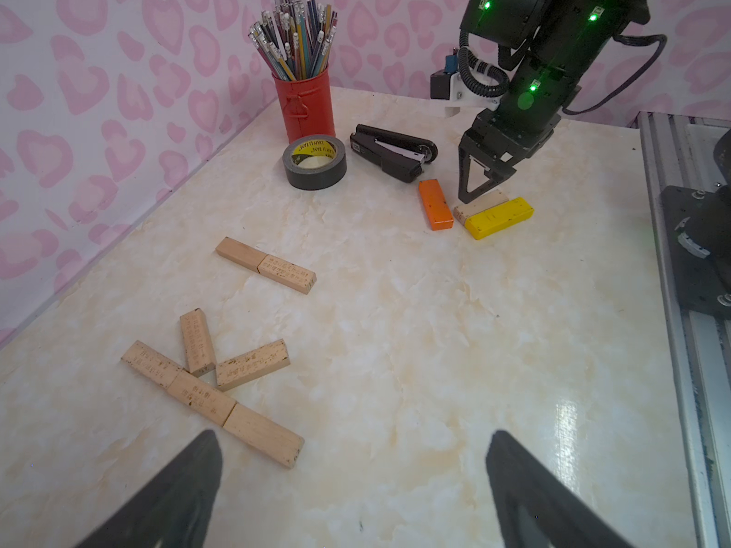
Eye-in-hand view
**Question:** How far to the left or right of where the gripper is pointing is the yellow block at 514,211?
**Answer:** 8.6 inches to the right

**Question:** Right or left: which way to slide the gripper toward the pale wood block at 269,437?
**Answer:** left

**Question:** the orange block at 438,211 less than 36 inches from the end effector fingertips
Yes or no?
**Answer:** yes

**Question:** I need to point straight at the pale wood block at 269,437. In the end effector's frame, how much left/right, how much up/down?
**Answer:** 3.1 inches to the left, 6.8 inches down

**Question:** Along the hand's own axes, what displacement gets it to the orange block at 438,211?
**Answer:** 4.6 inches to the right, 1.5 inches down, 14.1 inches forward

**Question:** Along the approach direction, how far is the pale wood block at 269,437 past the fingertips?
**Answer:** 5.0 inches

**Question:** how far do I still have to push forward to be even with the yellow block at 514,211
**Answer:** 13.6 inches

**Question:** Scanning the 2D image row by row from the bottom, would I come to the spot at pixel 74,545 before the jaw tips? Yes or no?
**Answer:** yes

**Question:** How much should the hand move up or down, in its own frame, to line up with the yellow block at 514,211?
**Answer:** 1.4 inches down

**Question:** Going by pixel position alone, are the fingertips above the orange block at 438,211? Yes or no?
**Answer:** no

